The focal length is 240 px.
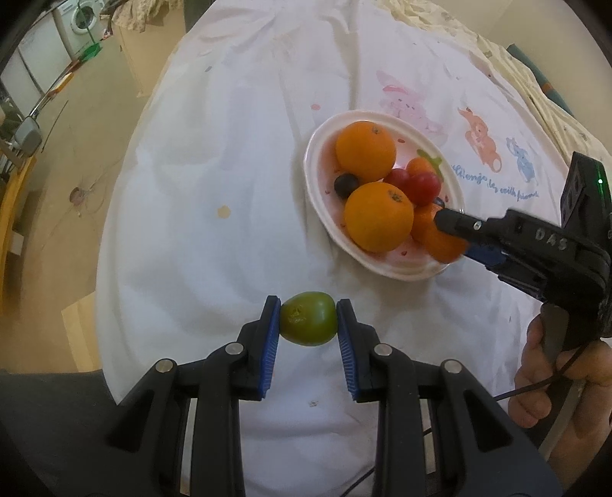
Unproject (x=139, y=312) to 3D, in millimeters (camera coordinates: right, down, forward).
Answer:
(-125, 49, 137)

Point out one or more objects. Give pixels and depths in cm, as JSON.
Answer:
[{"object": "white cloth", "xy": [230, 153], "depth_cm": 18.5}, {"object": "green fruit", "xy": [308, 323], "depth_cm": 10.7}, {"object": "mandarin", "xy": [440, 241], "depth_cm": 16.2}, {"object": "white strawberry-print plate", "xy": [319, 151], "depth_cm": 21.6}]

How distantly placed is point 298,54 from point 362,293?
0.33 metres

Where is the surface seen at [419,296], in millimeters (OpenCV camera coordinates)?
(111, 51, 212)

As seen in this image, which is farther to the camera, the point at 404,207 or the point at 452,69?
the point at 452,69

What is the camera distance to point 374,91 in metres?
0.28

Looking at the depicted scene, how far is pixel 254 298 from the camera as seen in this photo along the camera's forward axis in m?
0.17

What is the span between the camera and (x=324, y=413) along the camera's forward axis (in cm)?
15.1

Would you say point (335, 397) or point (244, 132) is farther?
point (244, 132)

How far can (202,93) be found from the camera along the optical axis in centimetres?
18.8

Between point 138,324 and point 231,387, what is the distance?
126 mm

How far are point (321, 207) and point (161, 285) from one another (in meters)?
0.14

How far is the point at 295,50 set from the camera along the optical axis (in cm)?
26.3

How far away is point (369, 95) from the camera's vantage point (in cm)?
27.2

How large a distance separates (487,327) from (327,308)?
0.23 metres

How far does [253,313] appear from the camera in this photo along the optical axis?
0.552 ft

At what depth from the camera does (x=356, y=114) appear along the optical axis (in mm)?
234

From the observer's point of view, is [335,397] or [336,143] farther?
[336,143]
